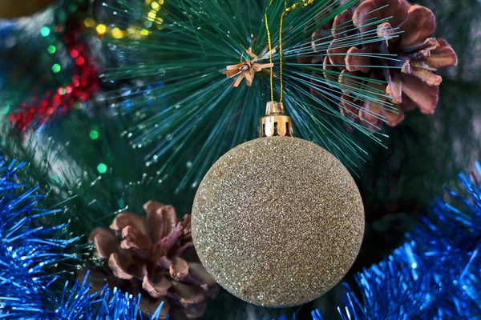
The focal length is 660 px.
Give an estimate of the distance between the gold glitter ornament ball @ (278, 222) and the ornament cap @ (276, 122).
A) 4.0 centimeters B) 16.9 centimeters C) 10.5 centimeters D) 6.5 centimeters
A
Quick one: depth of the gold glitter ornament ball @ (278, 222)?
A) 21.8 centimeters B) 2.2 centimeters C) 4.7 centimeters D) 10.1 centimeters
A
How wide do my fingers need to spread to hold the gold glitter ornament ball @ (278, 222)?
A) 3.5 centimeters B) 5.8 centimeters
B
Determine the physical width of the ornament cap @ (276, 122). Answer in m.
0.012 meters.
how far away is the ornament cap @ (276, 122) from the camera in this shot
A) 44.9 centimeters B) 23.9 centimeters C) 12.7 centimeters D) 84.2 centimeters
B
